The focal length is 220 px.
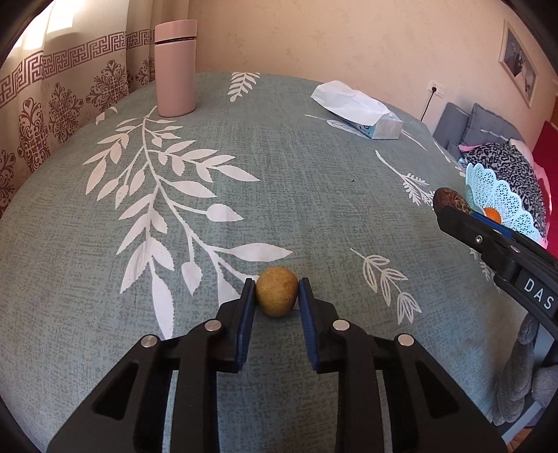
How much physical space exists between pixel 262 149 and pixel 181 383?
0.755 feet

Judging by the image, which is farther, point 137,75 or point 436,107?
point 436,107

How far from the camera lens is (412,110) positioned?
1.109 metres

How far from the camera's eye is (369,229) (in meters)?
0.181

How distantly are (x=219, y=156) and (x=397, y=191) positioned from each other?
207mm

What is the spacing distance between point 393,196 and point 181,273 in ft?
0.741

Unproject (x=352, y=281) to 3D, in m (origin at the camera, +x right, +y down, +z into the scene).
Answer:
(0.054, 0.037, 0.144)

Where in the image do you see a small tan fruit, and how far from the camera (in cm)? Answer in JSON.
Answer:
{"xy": [277, 296], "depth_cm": 11.1}

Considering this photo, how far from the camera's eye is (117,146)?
196 mm

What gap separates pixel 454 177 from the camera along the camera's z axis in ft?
1.022

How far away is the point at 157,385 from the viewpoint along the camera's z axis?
0.050m

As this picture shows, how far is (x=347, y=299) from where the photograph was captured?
0.441 ft

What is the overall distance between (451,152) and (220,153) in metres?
1.684

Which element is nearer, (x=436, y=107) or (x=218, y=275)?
(x=218, y=275)

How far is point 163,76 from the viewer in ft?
0.733

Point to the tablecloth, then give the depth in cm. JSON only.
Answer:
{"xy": [279, 174], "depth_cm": 21.0}

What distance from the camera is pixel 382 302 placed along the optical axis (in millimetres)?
136

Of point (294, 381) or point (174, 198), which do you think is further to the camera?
point (174, 198)

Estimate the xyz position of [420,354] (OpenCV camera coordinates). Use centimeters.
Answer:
(5.2, 4.5, 5.5)
